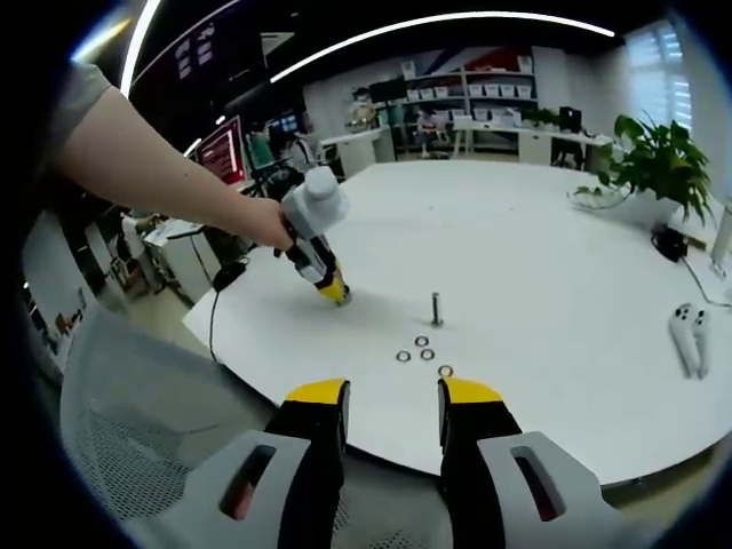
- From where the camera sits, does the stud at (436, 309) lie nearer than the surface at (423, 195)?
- Yes
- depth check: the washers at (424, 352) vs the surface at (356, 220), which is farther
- The surface at (356, 220), it's more distant.
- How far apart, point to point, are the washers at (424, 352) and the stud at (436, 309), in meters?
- It's about 0.060 m.
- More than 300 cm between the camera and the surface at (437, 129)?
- Yes
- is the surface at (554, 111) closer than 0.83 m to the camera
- No
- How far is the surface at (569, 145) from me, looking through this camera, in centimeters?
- It's roughly 247.4 cm from the lens.
